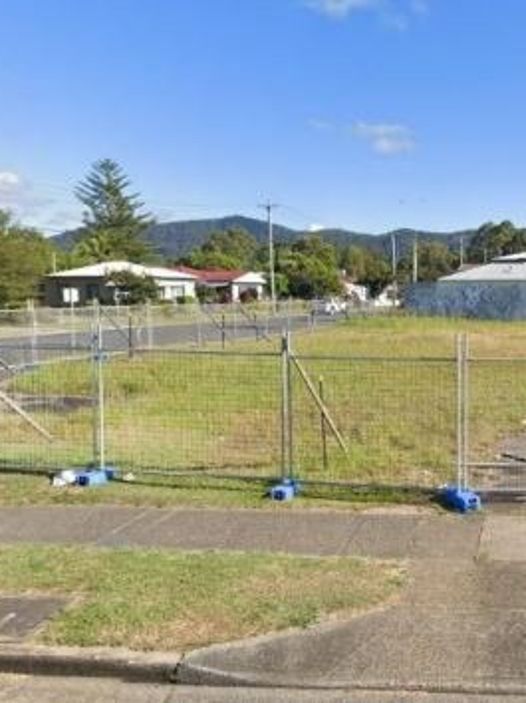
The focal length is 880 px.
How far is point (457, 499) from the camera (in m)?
8.37
